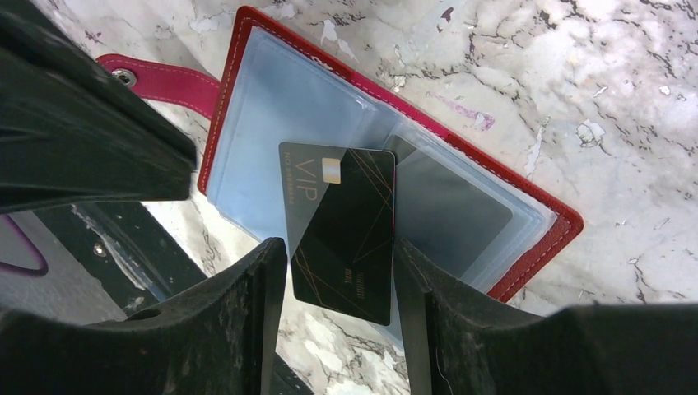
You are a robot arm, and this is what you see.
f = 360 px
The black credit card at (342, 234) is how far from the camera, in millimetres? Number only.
161

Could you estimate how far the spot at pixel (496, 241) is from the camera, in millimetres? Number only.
134

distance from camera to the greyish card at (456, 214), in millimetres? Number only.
137

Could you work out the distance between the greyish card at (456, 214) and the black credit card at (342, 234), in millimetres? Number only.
51

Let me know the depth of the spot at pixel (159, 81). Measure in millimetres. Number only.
184

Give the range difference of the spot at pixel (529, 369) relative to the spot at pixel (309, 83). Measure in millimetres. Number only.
-105

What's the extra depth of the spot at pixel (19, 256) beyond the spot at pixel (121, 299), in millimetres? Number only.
57

